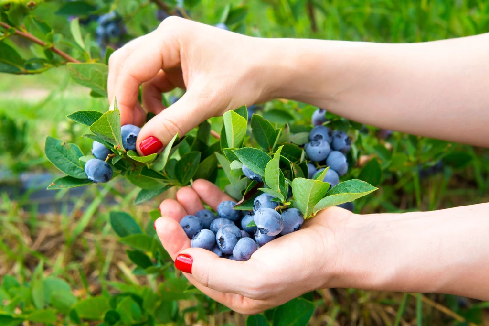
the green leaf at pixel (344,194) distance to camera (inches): 12
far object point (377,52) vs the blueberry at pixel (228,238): point (377,52)
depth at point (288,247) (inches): 12
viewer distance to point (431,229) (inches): 13
